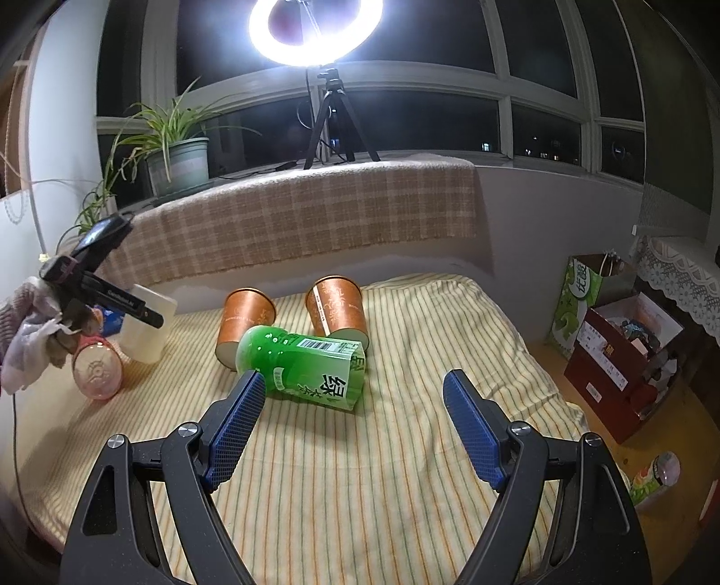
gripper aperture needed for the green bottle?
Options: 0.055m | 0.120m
0.055m
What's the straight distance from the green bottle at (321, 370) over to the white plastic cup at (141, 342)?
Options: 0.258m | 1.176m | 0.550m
0.258m
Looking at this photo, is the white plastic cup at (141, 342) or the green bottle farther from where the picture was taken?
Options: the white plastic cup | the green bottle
the white plastic cup
